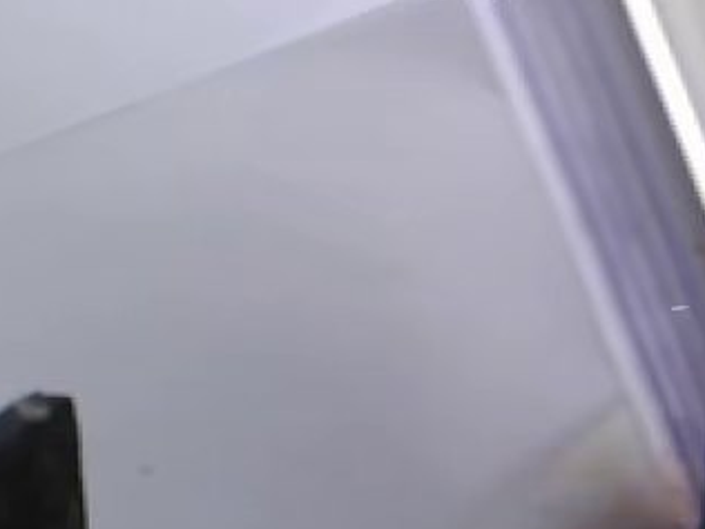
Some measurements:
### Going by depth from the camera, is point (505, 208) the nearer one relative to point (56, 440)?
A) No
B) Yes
A

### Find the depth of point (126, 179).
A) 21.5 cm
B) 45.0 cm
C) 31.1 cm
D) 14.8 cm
A

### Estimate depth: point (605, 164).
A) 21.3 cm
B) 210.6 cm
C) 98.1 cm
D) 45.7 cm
A

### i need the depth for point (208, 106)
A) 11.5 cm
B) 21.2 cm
B

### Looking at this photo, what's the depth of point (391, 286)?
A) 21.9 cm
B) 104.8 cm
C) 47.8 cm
A

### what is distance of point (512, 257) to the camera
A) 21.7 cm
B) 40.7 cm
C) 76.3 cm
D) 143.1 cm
A

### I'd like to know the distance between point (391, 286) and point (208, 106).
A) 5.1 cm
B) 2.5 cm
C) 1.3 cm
A

